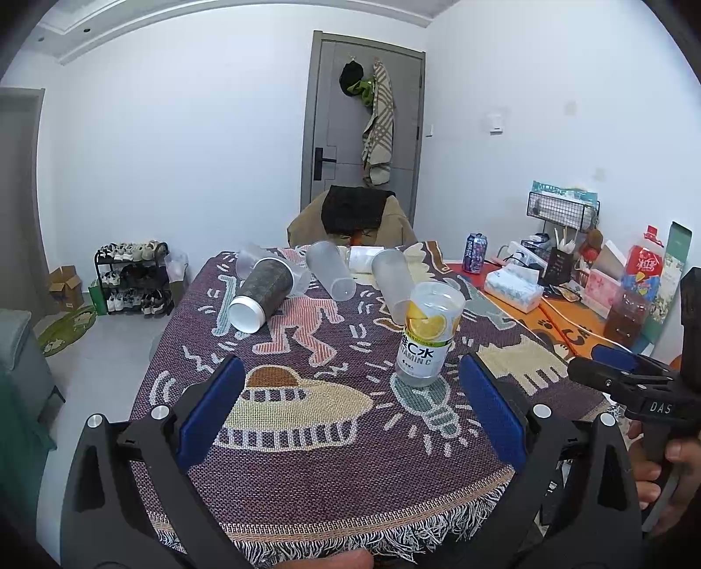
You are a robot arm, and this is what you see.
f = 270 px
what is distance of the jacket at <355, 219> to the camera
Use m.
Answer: 1.205
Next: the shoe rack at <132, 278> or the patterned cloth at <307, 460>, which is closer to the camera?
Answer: patterned cloth
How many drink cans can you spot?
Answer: Just one
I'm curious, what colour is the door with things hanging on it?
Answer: The door is grey.
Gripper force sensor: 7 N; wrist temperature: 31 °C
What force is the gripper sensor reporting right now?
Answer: The gripper force sensor is reporting 7 N.
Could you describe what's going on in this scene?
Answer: A gripper is held over a table covered with a fringed, patterned cloth, with several cups and a labelled clear container on it. To the right is a cluttered surface with tissues, a can and a bottle. Behind are white walls, a grey door with things hanging on it, and a rack of shoes.
